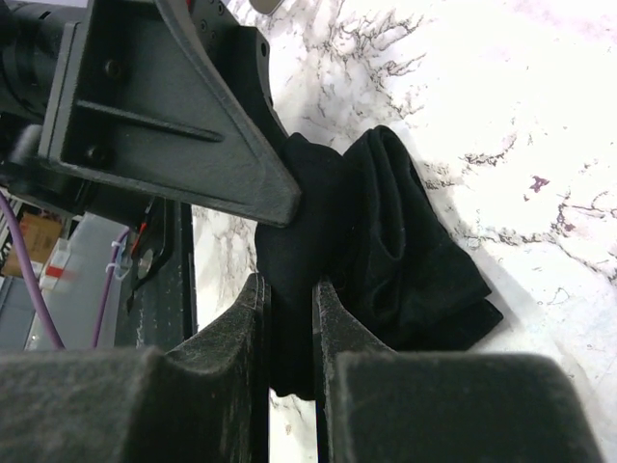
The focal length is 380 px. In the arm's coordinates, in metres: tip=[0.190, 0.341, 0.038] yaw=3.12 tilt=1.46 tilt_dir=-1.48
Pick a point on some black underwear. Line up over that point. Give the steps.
Black underwear: at (405, 261)
Where the gripper would land: (296, 283)
Gap right in the image ≈ 0.037 m
Gap up in the image ≈ 0.004 m
Image right, in the arm's axes = (cos(yaw), sin(yaw)) = (cos(3.12), sin(3.12)) = (-1.000, 0.022)
Image up, in the arm's axes = (-sin(yaw), cos(yaw)) = (-0.022, -1.000)
Move = gap right * image right + gap up * image up = 0.037 * (-1.000, 0.022) + 0.004 * (-0.022, -1.000) = (-0.037, -0.003) m
Goal = tip + move = (0.190, 0.341) + (-0.037, -0.003) = (0.153, 0.338) m
Length of the move = sqrt((-0.037)^2 + (-0.003)^2) = 0.037 m
Lined up already (within 0.02 m)? 0.037 >= 0.02, so no
